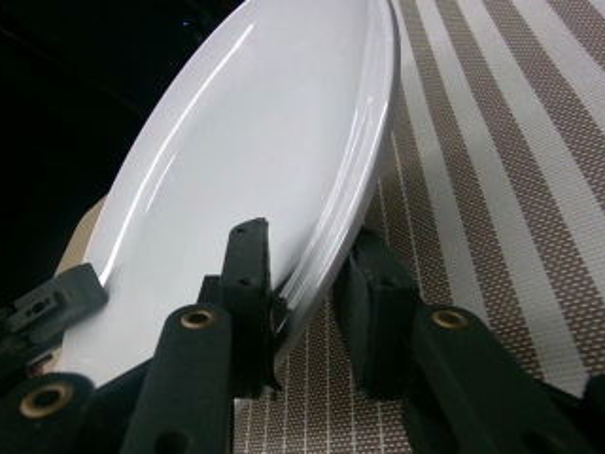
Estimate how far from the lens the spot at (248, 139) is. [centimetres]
about 18.3 centimetres
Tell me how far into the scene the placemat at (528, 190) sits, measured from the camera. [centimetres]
about 17.2 centimetres
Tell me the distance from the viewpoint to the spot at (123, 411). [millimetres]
about 61 millimetres
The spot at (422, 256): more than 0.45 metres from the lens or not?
no
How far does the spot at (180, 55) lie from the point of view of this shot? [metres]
about 1.786 metres
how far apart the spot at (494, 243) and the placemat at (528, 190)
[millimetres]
about 25 millimetres
